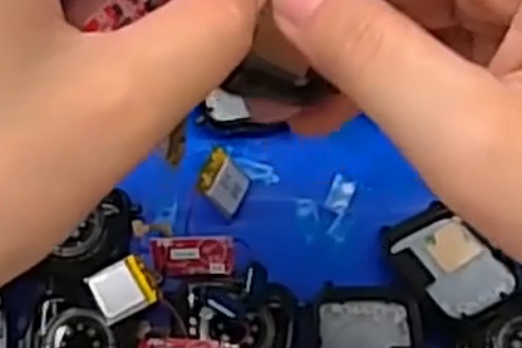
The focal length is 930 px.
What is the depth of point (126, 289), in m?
0.310
